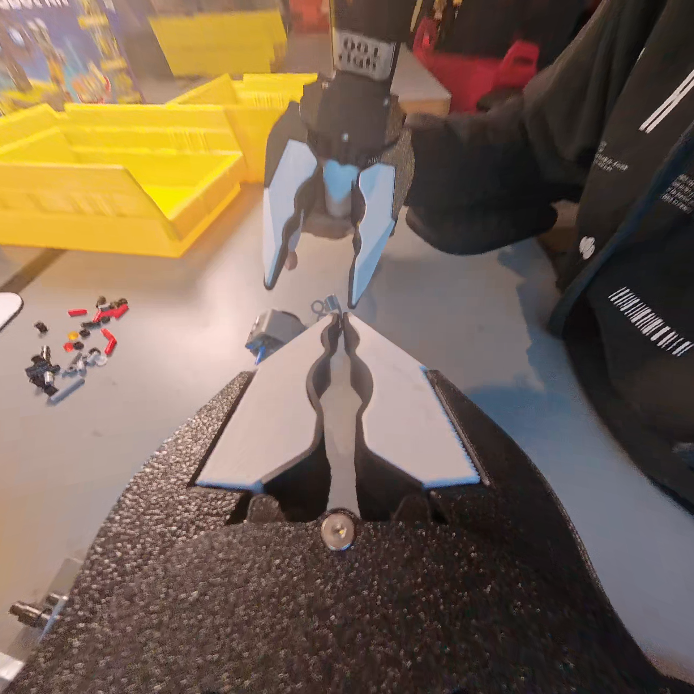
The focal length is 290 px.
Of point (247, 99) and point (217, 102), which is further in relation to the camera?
point (247, 99)

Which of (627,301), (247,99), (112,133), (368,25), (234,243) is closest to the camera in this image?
(368,25)

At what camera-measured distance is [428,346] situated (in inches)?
10.01

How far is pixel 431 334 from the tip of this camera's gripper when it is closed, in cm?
13.4

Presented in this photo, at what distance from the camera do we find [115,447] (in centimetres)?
20.3

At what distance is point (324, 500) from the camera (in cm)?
17.9

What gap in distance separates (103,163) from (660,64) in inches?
26.09

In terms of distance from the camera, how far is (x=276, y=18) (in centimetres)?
77.4

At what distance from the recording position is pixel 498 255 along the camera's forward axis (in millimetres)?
337

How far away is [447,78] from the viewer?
83.3 centimetres

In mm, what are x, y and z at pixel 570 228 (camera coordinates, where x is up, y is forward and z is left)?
(149, 366, -282)

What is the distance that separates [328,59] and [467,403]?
1.227 meters

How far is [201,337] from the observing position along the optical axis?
26.8 centimetres

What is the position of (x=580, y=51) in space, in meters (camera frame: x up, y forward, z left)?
(0.254, 0.250, -0.201)

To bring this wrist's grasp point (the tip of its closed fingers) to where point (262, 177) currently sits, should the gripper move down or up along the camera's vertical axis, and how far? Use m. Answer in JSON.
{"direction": "up", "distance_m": 0.259}

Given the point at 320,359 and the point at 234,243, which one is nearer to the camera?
the point at 320,359

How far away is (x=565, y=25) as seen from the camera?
0.838 metres

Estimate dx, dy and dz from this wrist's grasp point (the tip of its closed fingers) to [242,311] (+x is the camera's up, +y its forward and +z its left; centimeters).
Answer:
(2.1, 13.7, 10.4)

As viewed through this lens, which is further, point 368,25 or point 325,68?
point 325,68

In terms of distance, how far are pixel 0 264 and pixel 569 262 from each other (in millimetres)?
635

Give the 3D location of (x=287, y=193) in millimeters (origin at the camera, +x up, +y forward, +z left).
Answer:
(100, 190, 39)

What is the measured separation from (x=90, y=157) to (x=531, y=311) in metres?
0.666

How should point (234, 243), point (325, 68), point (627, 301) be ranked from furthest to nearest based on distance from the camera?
point (325, 68), point (234, 243), point (627, 301)

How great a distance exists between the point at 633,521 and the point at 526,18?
54.24 inches

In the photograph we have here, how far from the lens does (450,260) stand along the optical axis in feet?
1.091

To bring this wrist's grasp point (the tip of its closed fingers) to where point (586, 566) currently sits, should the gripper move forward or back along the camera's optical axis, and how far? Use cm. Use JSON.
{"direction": "back", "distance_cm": 10.1}

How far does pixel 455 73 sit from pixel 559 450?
105.9 centimetres
